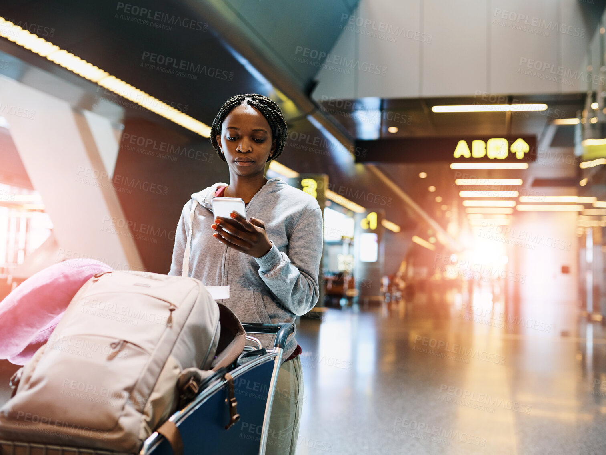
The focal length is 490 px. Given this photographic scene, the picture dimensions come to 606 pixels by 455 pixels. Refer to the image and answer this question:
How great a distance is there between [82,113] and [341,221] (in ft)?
48.0

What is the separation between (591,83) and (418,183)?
8.80 metres

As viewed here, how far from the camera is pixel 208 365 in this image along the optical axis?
1.09 metres

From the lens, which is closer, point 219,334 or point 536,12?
point 219,334

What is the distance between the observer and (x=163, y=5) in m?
4.11

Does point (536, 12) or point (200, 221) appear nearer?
point (200, 221)

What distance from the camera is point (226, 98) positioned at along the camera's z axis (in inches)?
247

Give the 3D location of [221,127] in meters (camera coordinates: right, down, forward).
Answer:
(-0.26, -0.32, 1.59)

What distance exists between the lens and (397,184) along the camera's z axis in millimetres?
16238

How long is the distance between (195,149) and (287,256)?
6.68m

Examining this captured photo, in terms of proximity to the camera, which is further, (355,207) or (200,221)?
(355,207)

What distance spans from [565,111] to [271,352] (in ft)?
27.4

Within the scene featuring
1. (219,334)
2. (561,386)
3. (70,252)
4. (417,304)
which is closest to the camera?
(219,334)

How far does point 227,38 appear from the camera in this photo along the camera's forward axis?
4862 millimetres

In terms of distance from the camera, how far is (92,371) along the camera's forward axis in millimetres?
834

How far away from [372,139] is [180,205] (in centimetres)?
423

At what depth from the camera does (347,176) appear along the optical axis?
13.7 meters

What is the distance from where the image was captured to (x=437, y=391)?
16.4 ft

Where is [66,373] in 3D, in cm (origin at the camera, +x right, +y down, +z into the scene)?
(-40, 25, 83)

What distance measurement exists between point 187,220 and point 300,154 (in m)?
8.96

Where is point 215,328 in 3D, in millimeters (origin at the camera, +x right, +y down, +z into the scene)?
(-192, 219, 1075)

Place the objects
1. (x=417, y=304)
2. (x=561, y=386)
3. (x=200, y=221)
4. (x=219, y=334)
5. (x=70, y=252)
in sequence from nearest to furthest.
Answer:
1. (x=219, y=334)
2. (x=200, y=221)
3. (x=561, y=386)
4. (x=70, y=252)
5. (x=417, y=304)

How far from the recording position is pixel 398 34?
25.0 feet
